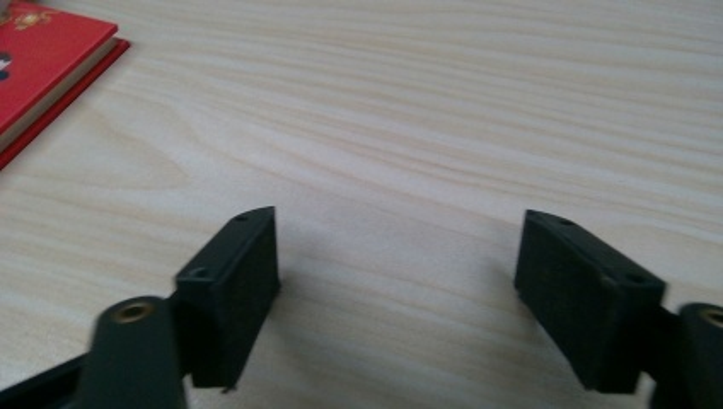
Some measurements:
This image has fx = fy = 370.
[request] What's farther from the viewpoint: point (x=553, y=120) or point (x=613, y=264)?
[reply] Point (x=553, y=120) is deeper.
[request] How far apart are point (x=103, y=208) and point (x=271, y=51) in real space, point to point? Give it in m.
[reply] It comes to 0.088 meters.
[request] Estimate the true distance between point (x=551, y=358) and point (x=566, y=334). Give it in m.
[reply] About 0.029 meters apart.
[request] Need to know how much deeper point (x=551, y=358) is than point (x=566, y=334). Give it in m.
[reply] The gap is 0.023 meters.
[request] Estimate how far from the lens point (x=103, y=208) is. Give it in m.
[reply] Close to 0.117 meters.
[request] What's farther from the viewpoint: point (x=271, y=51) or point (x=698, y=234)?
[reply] Point (x=271, y=51), I'd say.
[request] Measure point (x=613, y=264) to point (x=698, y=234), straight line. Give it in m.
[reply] Somewhere around 0.076 meters.
